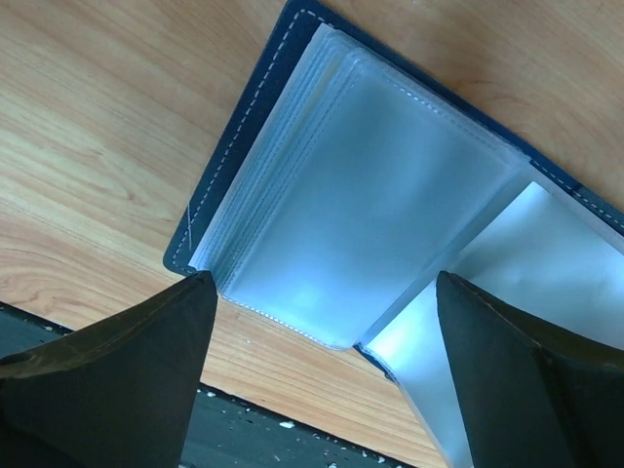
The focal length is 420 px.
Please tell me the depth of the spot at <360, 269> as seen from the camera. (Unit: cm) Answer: 14.3
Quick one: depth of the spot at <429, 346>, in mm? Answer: 152
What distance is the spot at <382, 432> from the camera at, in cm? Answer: 21.6
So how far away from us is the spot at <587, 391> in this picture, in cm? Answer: 6.1
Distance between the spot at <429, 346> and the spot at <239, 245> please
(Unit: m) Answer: 0.078
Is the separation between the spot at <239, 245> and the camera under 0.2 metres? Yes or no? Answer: Yes
